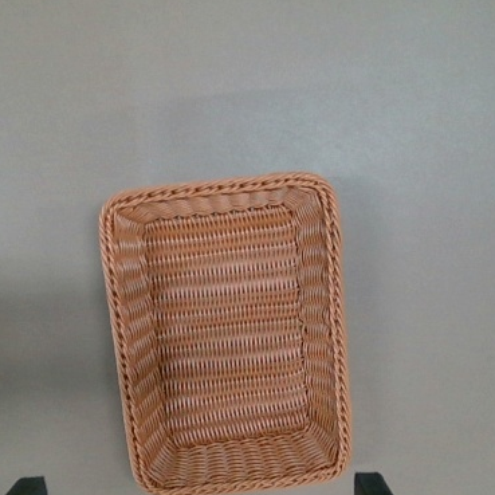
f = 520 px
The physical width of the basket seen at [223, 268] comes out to 24.3 centimetres.
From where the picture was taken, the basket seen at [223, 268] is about 59.8 centimetres away.
